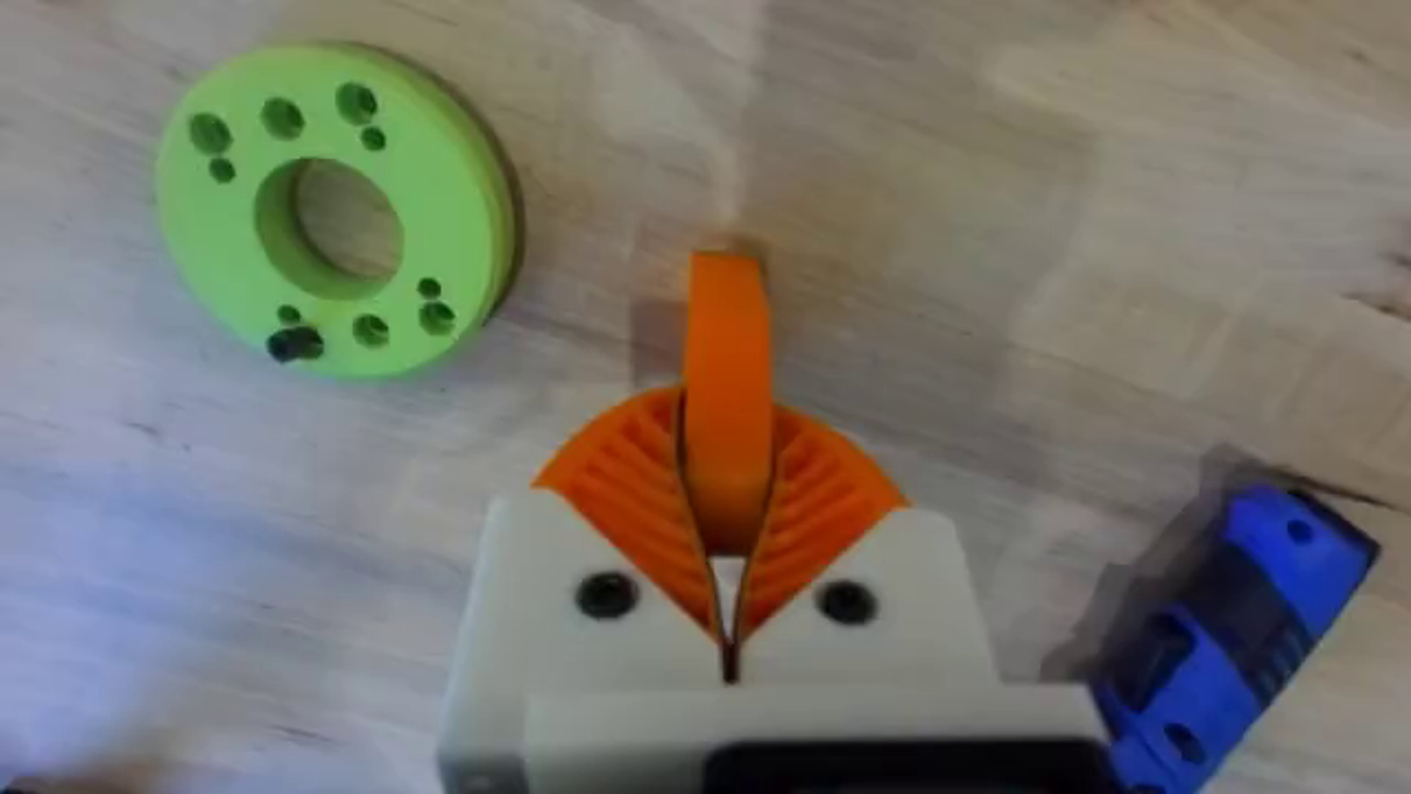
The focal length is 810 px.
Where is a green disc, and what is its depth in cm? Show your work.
Location: (296, 106)
Opposite edges: (162, 211), (512, 211)
Size in the image = 512 - 162 = 350 px
Real size ≈ 9.0 cm
Distance = focal length · real size / size in the image = 810 · 9.0 / 350 = 20.8 cm
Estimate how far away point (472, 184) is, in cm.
20.6
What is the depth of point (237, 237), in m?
0.211
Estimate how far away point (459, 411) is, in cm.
25.7
